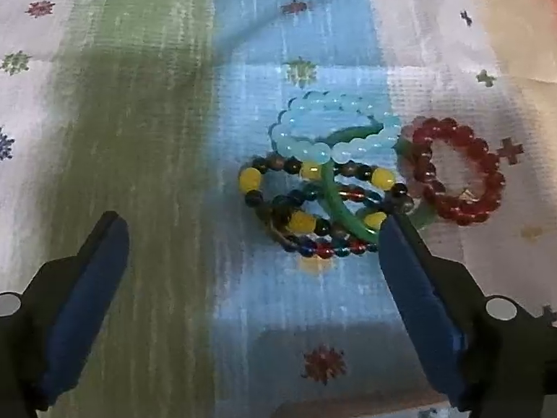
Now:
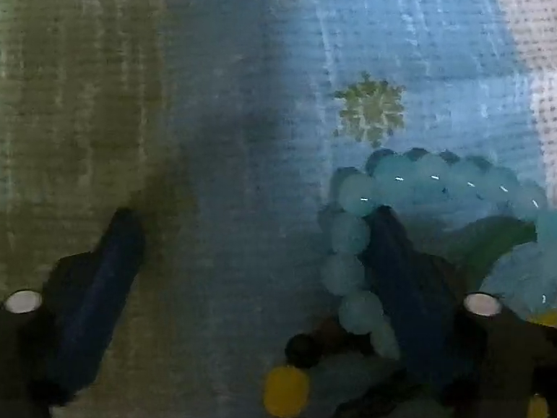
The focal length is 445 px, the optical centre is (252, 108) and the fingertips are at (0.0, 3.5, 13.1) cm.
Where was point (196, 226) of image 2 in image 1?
[219, 112]
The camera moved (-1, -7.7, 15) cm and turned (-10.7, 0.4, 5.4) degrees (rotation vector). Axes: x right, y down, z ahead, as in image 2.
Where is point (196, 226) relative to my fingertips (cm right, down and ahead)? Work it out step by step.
Match in image 1: (219, 112)
Lens distortion: small
Corrected for the turn = (219, 112) rotated by (10.7, -0.4, -5.4) degrees = (212, 31)
Shift in y = 31 − 226 = -195 px
Pixels from centre = 31 − 108 = -77 px
Depth = (focal length × move down − pixels from centre × move ahead) ÷ shift = (445 × (-7.7) − (-77) × 15) ÷ (-195) = (-3426.5 − (-1155)) ÷ (-195) = -2271.5 ÷ (-195) = 11.6 cm
Right of the camera = (x − centre x) × depth ÷ focal length = (196 − 252) × 11.6 ÷ 445 = -1.5 cm
Down from the camera = (y − centre y) × depth ÷ focal length = (226 − 108) × 11.6 ÷ 445 = 3.1 cm
From the fingertips = (right, down, depth) − fingertips = (-1.5, 3.1, 11.6) − (0.0, 3.5, 13.1) = (-1.5, -0.4, -1.5) cm
Between the fingers? yes
